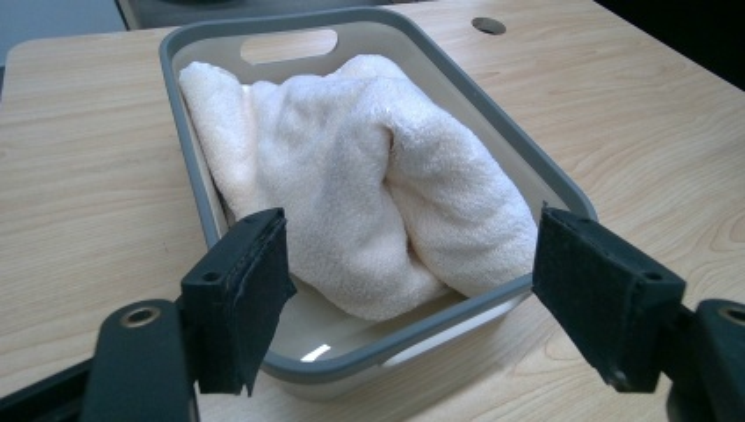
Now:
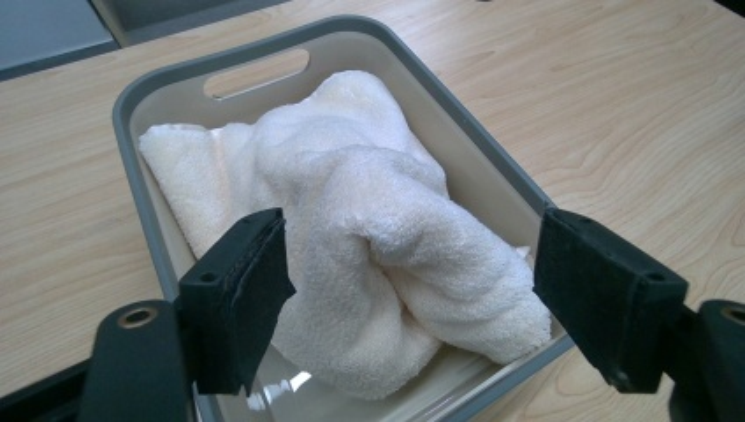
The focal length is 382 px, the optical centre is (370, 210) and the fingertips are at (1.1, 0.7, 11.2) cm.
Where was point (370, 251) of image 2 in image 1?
[391, 150]
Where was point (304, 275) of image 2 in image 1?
[328, 170]
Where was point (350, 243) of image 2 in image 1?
[377, 133]
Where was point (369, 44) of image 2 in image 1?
[392, 35]
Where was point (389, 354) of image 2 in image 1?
[393, 268]
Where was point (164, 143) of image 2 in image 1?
[203, 76]
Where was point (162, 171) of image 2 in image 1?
[197, 99]
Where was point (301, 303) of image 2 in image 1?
[321, 199]
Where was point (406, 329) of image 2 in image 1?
[410, 260]
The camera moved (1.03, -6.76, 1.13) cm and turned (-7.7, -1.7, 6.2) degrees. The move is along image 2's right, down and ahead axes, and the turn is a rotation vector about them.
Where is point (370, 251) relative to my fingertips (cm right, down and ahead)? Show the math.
Match in image 1: (391, 150)
Lens distortion: small
Without the rotation = (391, 150) rotated by (7.7, 1.7, -6.2) degrees = (394, 93)
Parallax in y = 93 - 251 = -158 px
Pixels from centre = 93 - 210 = -117 px
Depth = (focal length * move down - pixels from centre * move ahead) / parallax = (382 * (-6.76) - (-117) * 1.13) / (-158) = (-2582.32 - (-132.21)) / (-158) = -2450.11 / (-158) = 15.5 cm
Right of the camera = (x - centre x) * depth / focal length = (370 - 370) * 15.5 / 382 = 0.0 cm
Down from the camera = (y - centre y) * depth / focal length = (251 - 210) * 15.5 / 382 = 1.7 cm
From the fingertips = (right, down, depth) - fingertips = (0.0, 1.7, 15.5) - (1.1, 0.7, 11.2) = (-1.1, 1.0, 4.3) cm
Between the fingers? no
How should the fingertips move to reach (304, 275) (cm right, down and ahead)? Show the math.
Match in image 1: (328, 170)
Lens distortion: small
Without the rotation = (328, 170) rotated by (7.7, 1.7, -6.2) degrees = (332, 122)
Parallax in y = 122 - 275 = -153 px
Pixels from centre = 122 - 210 = -88 px
Depth = (focal length * move down - pixels from centre * move ahead) / parallax = (382 * (-6.76) - (-88) * 1.13) / (-153) = (-2582.32 - (-99.44)) / (-153) = -2482.88 / (-153) = 16.2 cm
Right of the camera = (x - centre x) * depth / focal length = (304 - 370) * 16.2 / 382 = -2.8 cm
Down from the camera = (y - centre y) * depth / focal length = (275 - 210) * 16.2 / 382 = 2.8 cm
From the fingertips = (right, down, depth) - fingertips = (-2.8, 2.8, 16.2) - (1.1, 0.7, 11.2) = (-3.9, 2.1, 5.0) cm
Between the fingers? no
